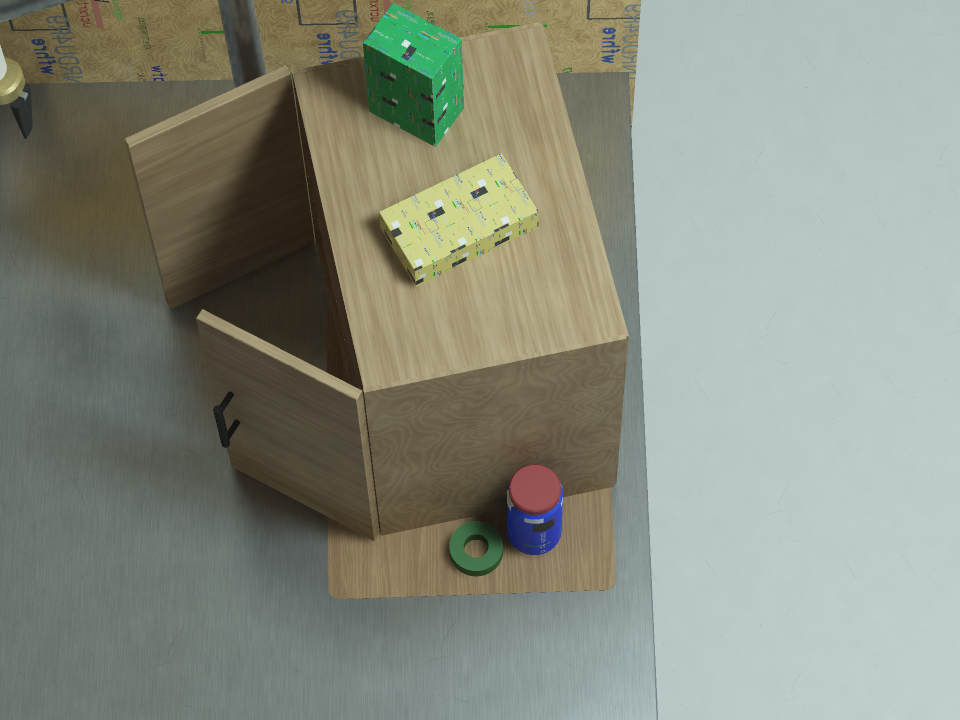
What is the depth value of the box seen at (414, 74)? [metres] Tell me briefly. Answer: 3.1 meters.
What is the depth value of the jar seen at (534, 509)? [metres] Tell me briefly. Answer: 3.3 meters.
What is the depth value of pixel (195, 292)? [metres] Tell me briefly. Answer: 3.6 meters.
What is the depth value of pixel (924, 697)? [metres] Tell me briefly. Answer: 4.3 meters.
What is the depth value of pixel (220, 169)? [metres] Tell me briefly. Answer: 3.4 meters.
What is the depth value of pixel (870, 527)? [metres] Tell me briefly. Answer: 4.4 meters.
